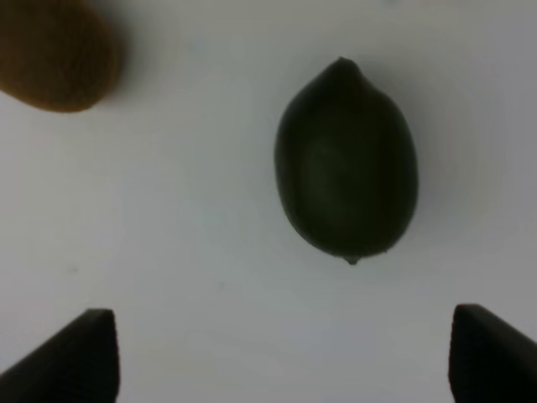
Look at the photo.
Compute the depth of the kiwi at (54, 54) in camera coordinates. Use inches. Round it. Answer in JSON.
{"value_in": 9}

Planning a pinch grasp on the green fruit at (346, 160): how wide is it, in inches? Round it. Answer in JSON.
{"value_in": 3}

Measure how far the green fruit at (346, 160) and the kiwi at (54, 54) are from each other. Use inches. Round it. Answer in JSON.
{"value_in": 5}

